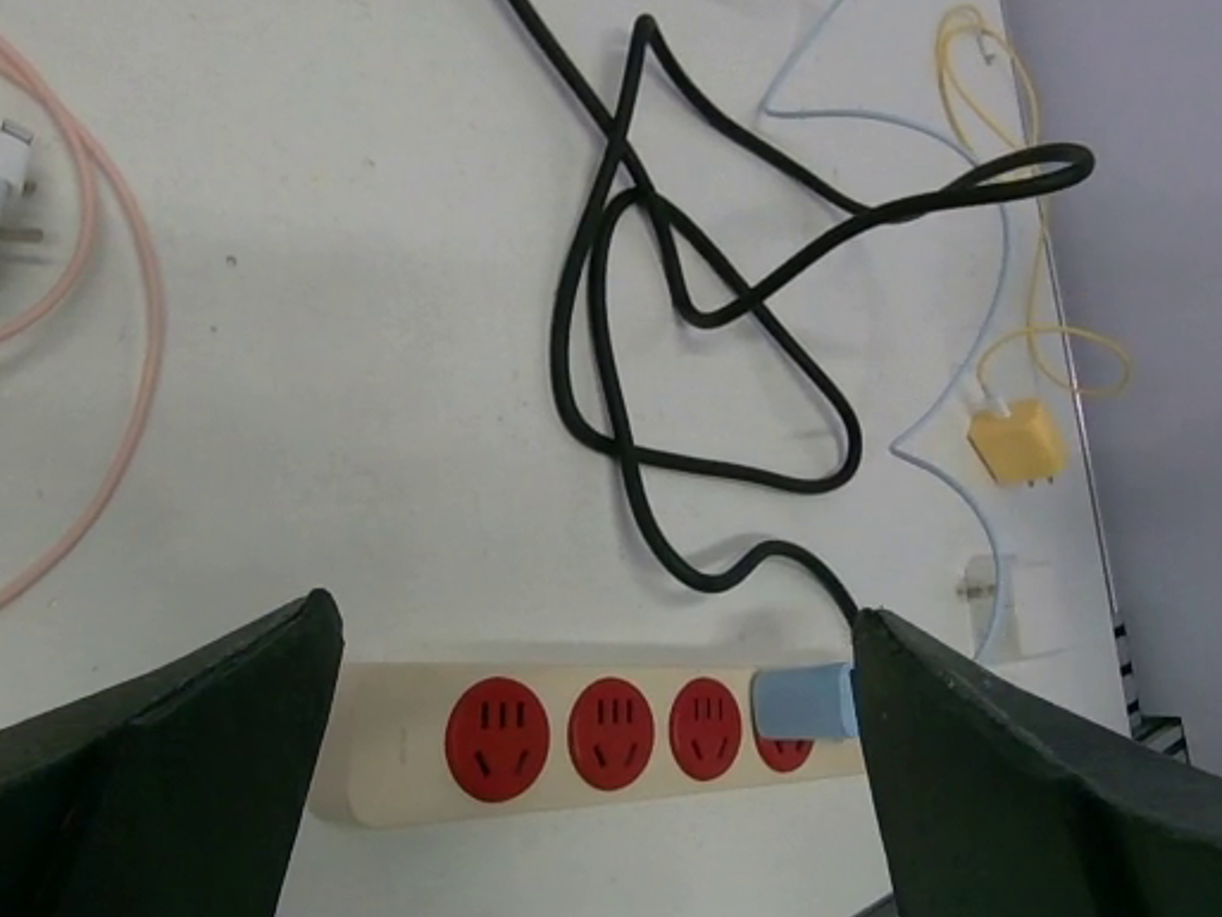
Considering only the cream power strip and the plug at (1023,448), is the plug in the foreground or the background? Return JSON.
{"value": "the background"}
Which side of the plug, left or right from the camera's view, is nearer to the cream power strip for a hand to reach in? Return JSON.
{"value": "left"}
Would sliding the cream power strip a little leftward in the image bring it nearer to the plug? Return JSON.
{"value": "no"}
Of the statements the cream power strip is nearer or the plug is nearer, regarding closeness to the lens, which one holds? Return JSON.
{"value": "the cream power strip is nearer"}
